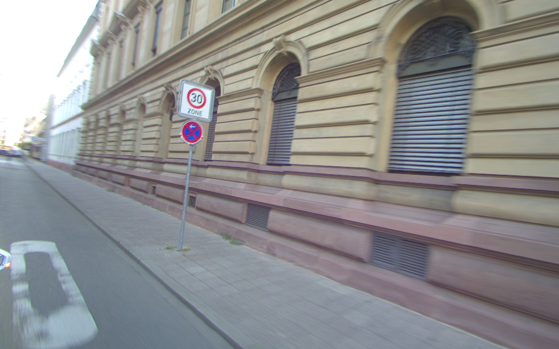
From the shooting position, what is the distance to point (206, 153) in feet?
31.7

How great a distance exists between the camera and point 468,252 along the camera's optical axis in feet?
11.7

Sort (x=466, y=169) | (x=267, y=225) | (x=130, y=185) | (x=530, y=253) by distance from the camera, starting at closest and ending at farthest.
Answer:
1. (x=530, y=253)
2. (x=466, y=169)
3. (x=267, y=225)
4. (x=130, y=185)

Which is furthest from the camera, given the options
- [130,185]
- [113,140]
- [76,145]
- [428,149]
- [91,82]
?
[76,145]

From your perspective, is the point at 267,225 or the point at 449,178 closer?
the point at 449,178

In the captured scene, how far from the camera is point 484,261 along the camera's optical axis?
3384mm

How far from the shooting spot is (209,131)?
9685 millimetres

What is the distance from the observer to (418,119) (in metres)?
4.77

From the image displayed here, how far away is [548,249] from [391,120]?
9.16 feet

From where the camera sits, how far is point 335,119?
17.4 ft

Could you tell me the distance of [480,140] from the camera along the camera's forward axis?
363cm

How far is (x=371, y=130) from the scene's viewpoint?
15.9 ft

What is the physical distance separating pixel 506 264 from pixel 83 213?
995cm

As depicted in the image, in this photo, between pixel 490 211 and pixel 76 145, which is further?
pixel 76 145

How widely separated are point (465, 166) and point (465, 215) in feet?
2.54

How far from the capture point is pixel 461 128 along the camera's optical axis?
14.0 feet

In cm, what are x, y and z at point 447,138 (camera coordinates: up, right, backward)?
(65, 255, -438)

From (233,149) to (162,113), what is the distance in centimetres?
600

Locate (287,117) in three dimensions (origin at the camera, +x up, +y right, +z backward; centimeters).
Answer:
(152, 16, -702)

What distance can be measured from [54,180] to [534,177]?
22.9 m

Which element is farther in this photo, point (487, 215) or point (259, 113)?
point (259, 113)

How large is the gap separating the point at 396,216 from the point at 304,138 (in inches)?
96.9

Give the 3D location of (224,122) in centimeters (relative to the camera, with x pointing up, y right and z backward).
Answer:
(162, -160, -812)
